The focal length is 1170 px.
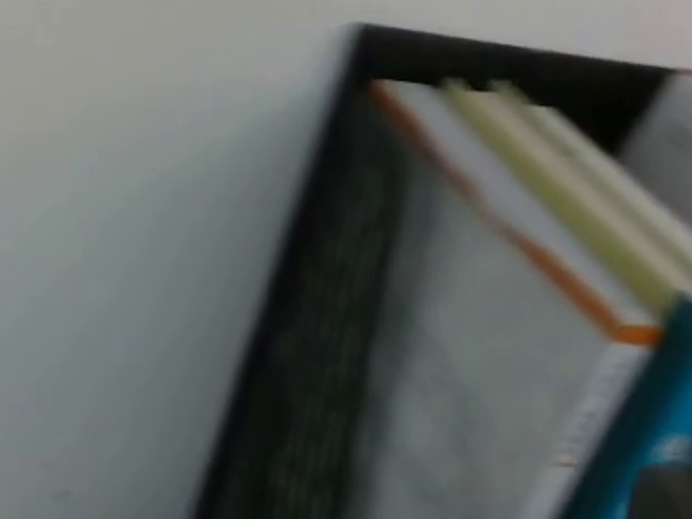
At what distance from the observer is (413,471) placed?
411mm

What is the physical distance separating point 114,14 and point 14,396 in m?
0.195

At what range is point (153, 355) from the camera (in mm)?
551

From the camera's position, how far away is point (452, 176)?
0.406 meters

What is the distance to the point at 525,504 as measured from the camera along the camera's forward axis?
0.351 m

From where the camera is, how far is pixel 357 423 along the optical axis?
452 mm

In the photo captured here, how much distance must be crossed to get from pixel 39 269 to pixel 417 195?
0.589 feet

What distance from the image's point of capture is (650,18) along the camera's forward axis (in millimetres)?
528

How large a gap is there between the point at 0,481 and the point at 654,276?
0.355 meters

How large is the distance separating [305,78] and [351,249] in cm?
7.8

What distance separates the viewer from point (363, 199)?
45.9 cm

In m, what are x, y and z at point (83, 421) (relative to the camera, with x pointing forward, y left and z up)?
(0.559, 0.126, -0.078)

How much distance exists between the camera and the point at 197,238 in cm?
51.9

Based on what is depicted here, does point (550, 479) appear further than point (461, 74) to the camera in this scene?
No

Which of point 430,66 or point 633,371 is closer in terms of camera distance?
point 633,371

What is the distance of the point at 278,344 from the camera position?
1.707ft

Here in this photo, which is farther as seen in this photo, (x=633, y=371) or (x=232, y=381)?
(x=232, y=381)

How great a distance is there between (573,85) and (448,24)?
6.1 cm

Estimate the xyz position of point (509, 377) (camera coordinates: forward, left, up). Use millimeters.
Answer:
(365, -50, -36)

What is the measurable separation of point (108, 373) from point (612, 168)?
0.257 metres

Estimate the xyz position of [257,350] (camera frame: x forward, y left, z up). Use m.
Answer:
(0.542, 0.041, -0.042)
